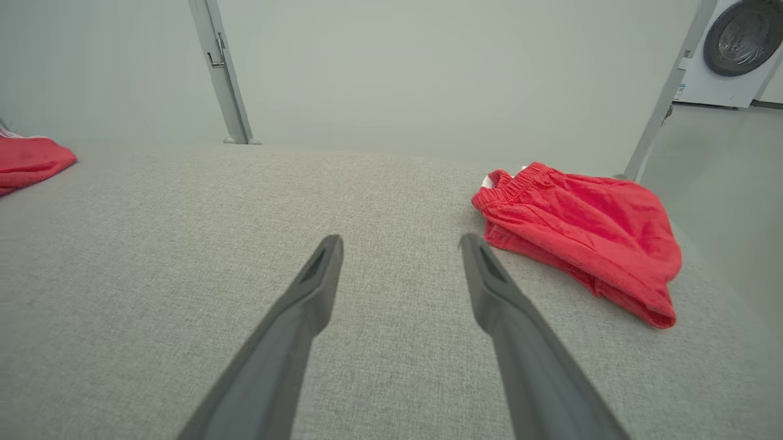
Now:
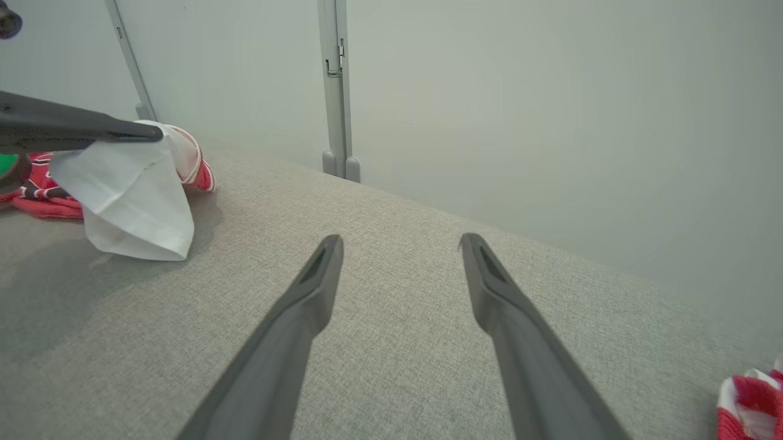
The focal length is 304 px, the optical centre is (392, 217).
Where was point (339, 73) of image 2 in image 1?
[223, 64]
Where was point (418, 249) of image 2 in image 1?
[318, 164]
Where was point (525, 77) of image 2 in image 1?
[376, 48]
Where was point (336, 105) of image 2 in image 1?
[226, 93]
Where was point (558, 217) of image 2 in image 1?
[425, 151]
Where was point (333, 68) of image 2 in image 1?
[216, 60]
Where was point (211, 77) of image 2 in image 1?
[83, 87]
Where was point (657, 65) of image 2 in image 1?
[456, 28]
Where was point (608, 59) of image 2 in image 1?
[426, 28]
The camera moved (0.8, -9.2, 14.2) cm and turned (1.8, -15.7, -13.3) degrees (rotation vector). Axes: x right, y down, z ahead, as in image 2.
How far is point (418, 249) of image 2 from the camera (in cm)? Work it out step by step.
Same point in image 1: (318, 164)
Lens distortion: small
Corrected for the turn = (318, 164) rotated by (-1.8, 15.7, 13.3) degrees = (415, 169)
Shift in y = 169 - 249 = -80 px
Pixels from centre = 169 - 217 = -48 px
Depth = (focal length * move down - pixels from centre * move ahead) / shift = (304 * (-9.2) - (-48) * 14.2) / (-80) = (-2796.8 - (-681.6)) / (-80) = -2115.2 / (-80) = 26.4 cm
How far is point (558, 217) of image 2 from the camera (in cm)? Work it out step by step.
Same point in image 1: (425, 151)
Lens distortion: small
Corrected for the turn = (425, 151) rotated by (-1.8, 15.7, 13.3) degrees = (528, 176)
Shift in y = 176 - 217 = -41 px
Pixels from centre = 176 - 217 = -41 px
Depth = (focal length * move down - pixels from centre * move ahead) / shift = (304 * (-9.2) - (-41) * 14.2) / (-41) = (-2796.8 - (-582.2)) / (-41) = -2214.6 / (-41) = 54.0 cm
